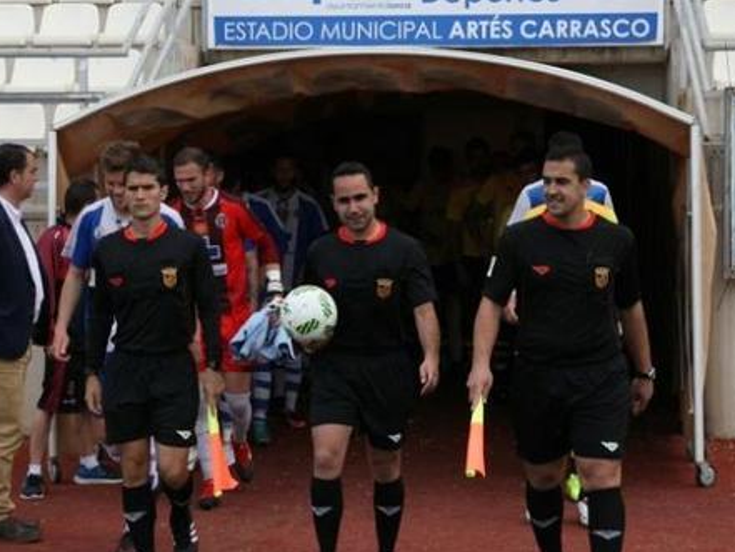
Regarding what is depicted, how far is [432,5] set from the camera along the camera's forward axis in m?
14.5

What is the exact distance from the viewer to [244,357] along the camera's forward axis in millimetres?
10114

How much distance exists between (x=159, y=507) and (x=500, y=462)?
2.54 m

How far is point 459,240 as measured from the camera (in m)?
15.9

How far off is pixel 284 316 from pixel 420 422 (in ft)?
20.2

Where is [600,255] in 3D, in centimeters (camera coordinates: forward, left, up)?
(781, -97, 8)

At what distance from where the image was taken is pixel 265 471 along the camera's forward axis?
12.0m

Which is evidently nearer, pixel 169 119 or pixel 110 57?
pixel 169 119

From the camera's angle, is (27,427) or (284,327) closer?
(284,327)

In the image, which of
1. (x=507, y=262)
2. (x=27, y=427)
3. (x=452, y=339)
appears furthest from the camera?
(x=452, y=339)

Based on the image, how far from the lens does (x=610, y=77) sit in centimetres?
1510

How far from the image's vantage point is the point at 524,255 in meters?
7.85

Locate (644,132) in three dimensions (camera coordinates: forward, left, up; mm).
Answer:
(11254, -1656, 858)

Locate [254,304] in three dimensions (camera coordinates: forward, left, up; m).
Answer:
(11.55, 0.70, -0.17)

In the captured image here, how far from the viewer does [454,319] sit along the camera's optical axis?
16901 millimetres

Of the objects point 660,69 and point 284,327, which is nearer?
point 284,327

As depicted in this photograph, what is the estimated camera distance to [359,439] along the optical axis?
1385 cm

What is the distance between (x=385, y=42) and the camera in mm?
14494

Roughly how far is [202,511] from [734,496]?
3.08 m

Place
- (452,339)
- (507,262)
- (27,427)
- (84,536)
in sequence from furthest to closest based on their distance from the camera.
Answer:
(452,339)
(27,427)
(84,536)
(507,262)

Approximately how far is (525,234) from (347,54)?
3.30 m

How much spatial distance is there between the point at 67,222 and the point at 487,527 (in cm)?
308

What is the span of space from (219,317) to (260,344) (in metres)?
1.38
